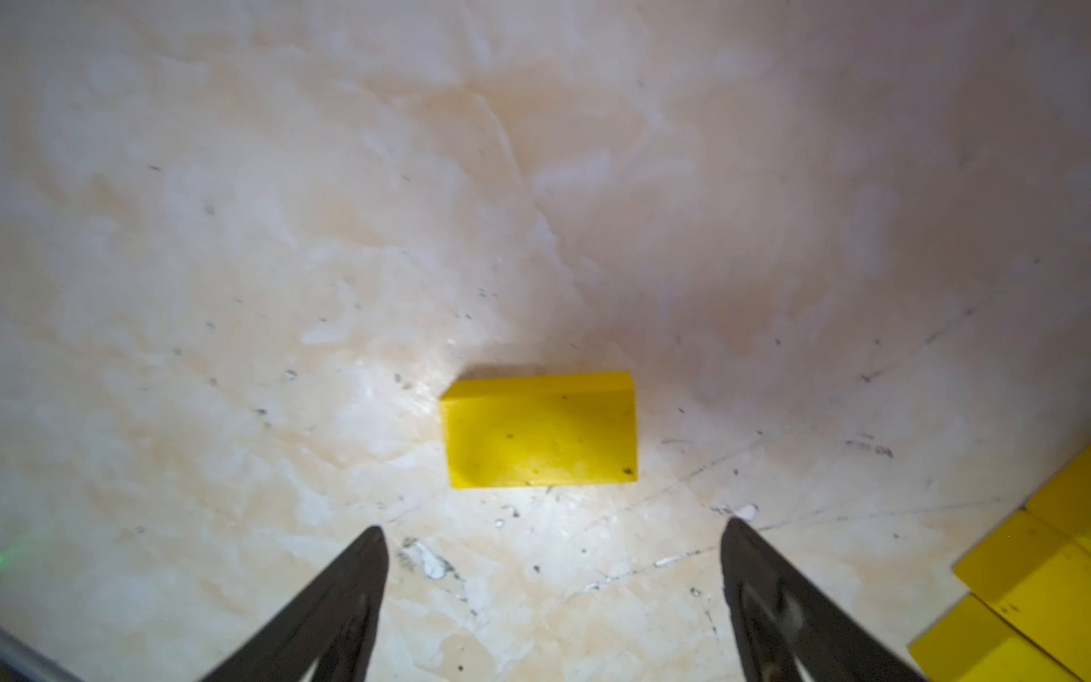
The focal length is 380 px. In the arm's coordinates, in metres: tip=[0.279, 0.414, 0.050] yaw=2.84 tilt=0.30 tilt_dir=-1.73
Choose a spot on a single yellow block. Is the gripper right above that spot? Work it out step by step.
Single yellow block: pixel (540, 433)
Where the gripper would land: (551, 492)
Gap right in the picture ≈ -0.003 m
Gap up in the picture ≈ 0.019 m
Picture right, in the arm's axes = (cos(yaw), sin(yaw)) = (cos(2.84), sin(2.84)) = (-0.955, 0.297)
Picture up, in the arm's axes = (-sin(yaw), cos(yaw)) = (-0.297, -0.955)
Move = gap right * picture right + gap up * picture up = -0.003 * (-0.955, 0.297) + 0.019 * (-0.297, -0.955) = (-0.003, -0.019) m
Goal = tip + move = (0.279, 0.414) + (-0.003, -0.019) = (0.276, 0.395) m
Length of the move = sqrt((-0.003)^2 + (-0.019)^2) = 0.019 m
Lined up (within 0.02 m)? 0.019 < 0.02, so yes
